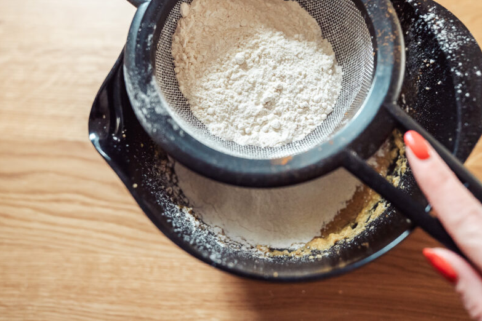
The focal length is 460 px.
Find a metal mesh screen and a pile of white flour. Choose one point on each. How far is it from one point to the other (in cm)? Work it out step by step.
Metal mesh screen: at (333, 29), depth ≈ 29.7 cm
Pile of white flour: at (269, 208), depth ≈ 27.4 cm
Gap across the image ≈ 11.9 cm
Depth gap = 29.7 - 27.4 = 2.3 cm
Distance = sqrt(gap across the image^2 + depth gap^2) = sqrt(11.9^2 + 2.3^2) = 12.1 cm
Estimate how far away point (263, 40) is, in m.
0.285
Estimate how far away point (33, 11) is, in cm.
36.0
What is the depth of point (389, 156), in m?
0.282
